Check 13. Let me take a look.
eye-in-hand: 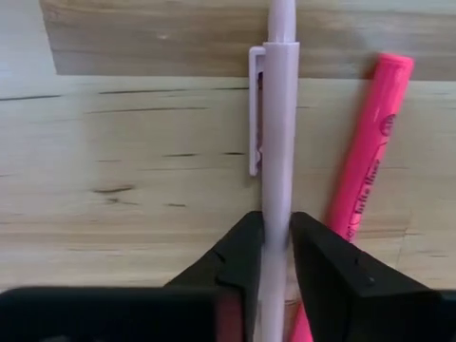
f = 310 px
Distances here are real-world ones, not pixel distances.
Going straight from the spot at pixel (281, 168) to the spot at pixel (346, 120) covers one inch.
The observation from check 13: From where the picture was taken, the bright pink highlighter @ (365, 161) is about four inches away.
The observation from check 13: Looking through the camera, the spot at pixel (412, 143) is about four inches away.
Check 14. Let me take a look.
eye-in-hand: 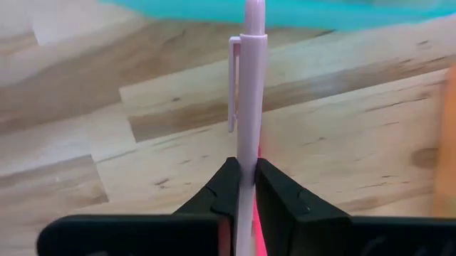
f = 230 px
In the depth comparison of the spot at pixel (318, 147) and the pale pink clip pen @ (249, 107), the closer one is the pale pink clip pen @ (249, 107).
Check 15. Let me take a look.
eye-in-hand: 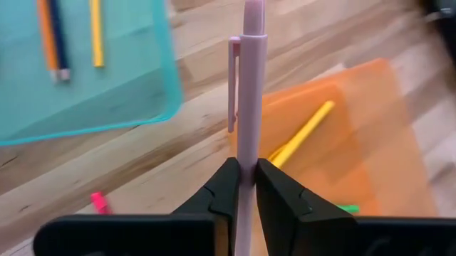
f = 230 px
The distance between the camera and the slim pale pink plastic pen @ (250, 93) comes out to four inches.
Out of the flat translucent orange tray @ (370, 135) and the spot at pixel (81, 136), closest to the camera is the spot at pixel (81, 136).
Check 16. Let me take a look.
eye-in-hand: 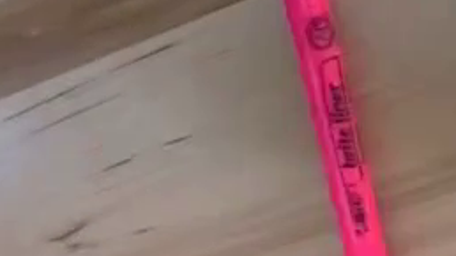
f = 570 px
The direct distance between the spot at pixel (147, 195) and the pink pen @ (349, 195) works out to two inches.
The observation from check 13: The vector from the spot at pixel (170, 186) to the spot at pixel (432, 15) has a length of four inches.
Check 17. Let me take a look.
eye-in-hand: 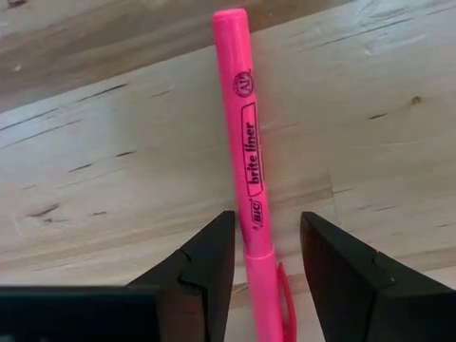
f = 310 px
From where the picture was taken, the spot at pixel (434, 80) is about three inches away.
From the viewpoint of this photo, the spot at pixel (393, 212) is four inches away.
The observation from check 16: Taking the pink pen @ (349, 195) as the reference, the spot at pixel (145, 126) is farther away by one inch.
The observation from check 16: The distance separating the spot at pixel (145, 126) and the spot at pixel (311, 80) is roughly two inches.
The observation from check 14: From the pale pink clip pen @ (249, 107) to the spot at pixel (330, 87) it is four inches.
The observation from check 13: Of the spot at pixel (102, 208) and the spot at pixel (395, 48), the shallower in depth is the spot at pixel (395, 48).
